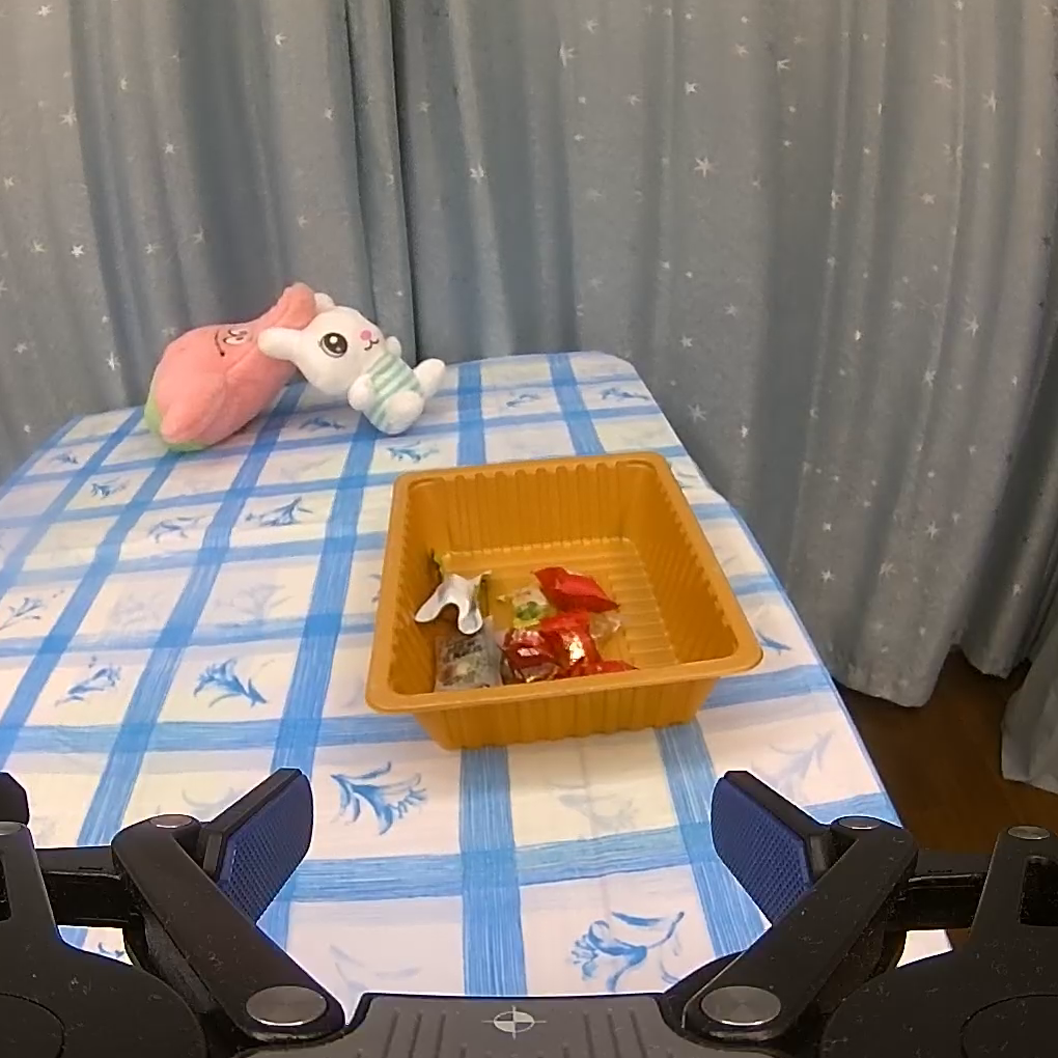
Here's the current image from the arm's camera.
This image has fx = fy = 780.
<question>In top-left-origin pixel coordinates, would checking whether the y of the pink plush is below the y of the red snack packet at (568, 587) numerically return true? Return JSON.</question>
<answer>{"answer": "yes"}</answer>
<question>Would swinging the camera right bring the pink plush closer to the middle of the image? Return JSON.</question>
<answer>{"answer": "no"}</answer>
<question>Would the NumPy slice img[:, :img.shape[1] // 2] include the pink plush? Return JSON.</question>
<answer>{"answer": "yes"}</answer>
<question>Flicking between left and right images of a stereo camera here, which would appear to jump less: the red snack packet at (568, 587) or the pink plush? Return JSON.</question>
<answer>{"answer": "the pink plush"}</answer>
